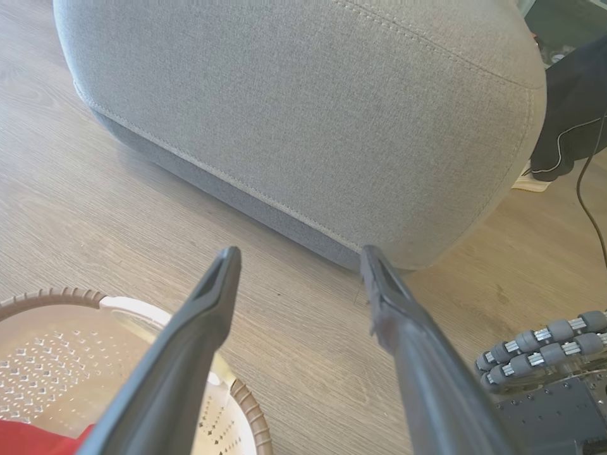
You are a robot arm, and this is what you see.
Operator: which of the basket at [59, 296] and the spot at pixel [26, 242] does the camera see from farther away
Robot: The spot at pixel [26, 242].
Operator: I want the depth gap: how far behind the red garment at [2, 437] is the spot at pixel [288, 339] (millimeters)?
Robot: 173 millimetres.
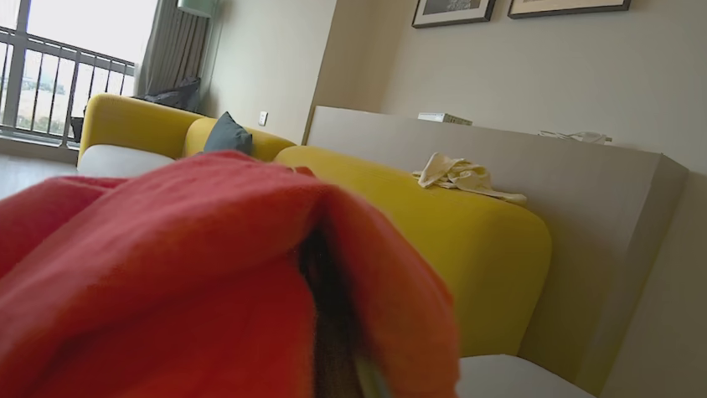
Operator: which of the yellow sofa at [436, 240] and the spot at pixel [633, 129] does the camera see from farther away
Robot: The spot at pixel [633, 129].
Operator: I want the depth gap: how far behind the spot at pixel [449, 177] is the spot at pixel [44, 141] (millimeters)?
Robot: 1588 millimetres.
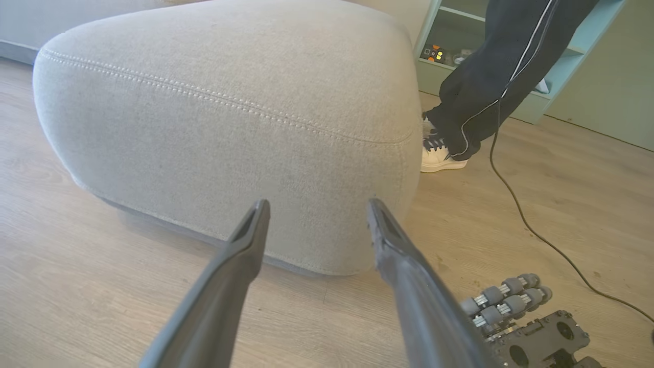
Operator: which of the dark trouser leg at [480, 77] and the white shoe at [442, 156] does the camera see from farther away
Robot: The white shoe.
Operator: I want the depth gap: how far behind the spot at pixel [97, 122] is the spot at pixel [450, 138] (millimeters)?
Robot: 527 millimetres.
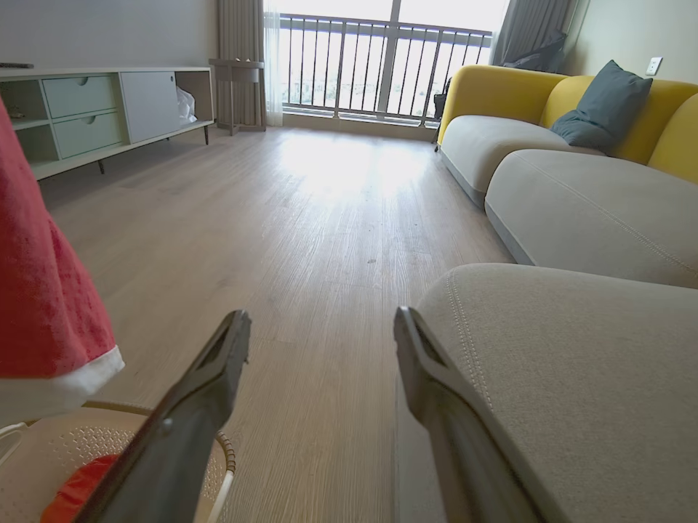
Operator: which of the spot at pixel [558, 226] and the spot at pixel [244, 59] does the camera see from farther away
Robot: The spot at pixel [244, 59].
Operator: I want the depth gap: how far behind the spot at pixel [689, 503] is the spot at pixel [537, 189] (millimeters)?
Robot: 912 millimetres.
